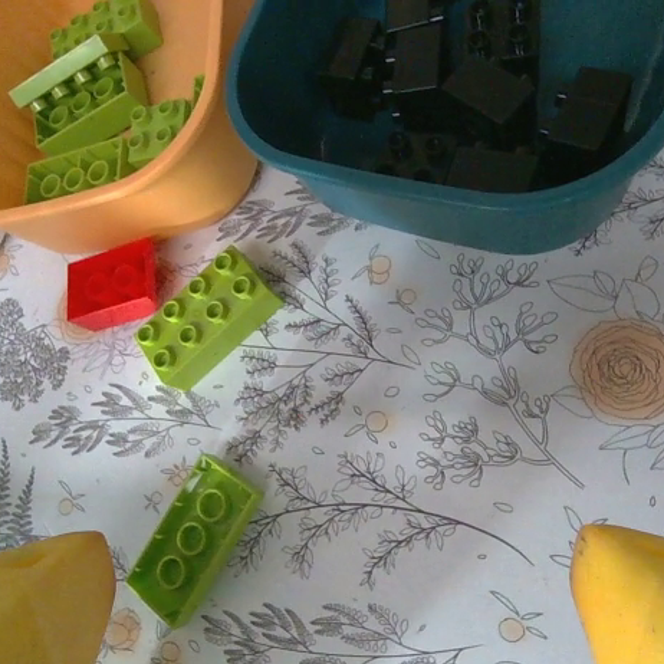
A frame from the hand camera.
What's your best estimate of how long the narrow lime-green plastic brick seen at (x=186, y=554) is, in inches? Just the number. 2.6
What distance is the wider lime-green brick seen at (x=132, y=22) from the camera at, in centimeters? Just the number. 31.2
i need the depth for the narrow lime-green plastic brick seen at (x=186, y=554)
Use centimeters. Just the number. 23.0
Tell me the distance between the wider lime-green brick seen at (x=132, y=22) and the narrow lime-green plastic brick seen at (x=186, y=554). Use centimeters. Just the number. 28.5
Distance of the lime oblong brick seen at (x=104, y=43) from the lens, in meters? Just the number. 0.292
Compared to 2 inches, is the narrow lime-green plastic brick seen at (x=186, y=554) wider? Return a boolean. false
